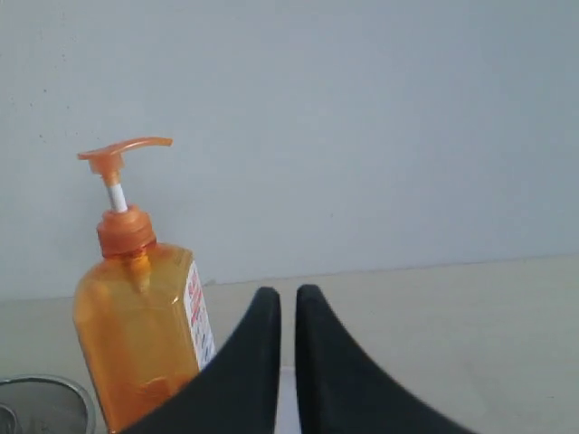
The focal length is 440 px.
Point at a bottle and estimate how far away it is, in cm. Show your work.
Position in the image: (141, 323)
Endpoints: (75, 296), (196, 271)
Span in the image = sqrt((196 - 75)^2 + (296 - 271)^2) = 124 px
Actual span ≈ 8.3 cm
Distance from the camera = focal length * actual span / span in the image = 440 * 8.3 / 124 = 29.5 cm
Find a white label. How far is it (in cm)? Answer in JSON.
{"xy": [195, 309], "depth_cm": 33.0}
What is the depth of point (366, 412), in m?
0.063
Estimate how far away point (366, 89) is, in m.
0.629
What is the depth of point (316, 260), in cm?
73.4
